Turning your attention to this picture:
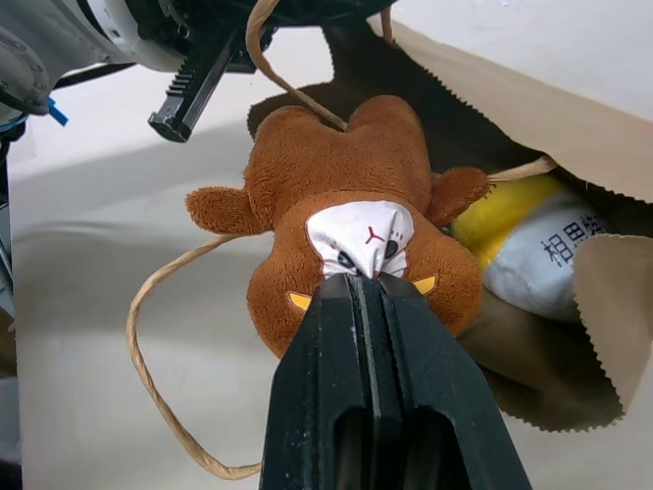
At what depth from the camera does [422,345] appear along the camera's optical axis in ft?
0.217

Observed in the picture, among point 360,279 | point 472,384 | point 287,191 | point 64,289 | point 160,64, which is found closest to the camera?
point 472,384

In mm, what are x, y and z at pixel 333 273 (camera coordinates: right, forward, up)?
(3, 102, -7)

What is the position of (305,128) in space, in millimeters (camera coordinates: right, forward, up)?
(-5, 138, 40)

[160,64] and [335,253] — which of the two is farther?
[160,64]

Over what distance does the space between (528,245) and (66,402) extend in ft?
0.830

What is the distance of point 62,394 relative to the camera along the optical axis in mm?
228

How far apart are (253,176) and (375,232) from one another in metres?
0.049

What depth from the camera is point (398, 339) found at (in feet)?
0.223

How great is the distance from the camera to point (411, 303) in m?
0.076

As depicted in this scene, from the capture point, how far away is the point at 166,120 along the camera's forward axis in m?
0.139

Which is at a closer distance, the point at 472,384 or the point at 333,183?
the point at 472,384

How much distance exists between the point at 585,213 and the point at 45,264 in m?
0.337

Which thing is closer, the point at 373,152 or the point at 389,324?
the point at 389,324

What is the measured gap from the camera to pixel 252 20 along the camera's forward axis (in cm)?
14.3

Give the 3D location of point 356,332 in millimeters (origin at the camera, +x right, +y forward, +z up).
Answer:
(6, 69, -15)

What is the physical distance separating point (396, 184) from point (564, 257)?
0.302 feet

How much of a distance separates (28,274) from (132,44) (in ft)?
0.678

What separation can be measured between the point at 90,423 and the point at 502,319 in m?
0.219

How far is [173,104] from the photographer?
0.140m

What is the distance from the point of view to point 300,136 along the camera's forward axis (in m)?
0.134

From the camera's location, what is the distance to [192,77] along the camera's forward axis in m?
0.143

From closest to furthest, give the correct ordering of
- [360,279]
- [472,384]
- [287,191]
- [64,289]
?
[472,384] → [360,279] → [287,191] → [64,289]
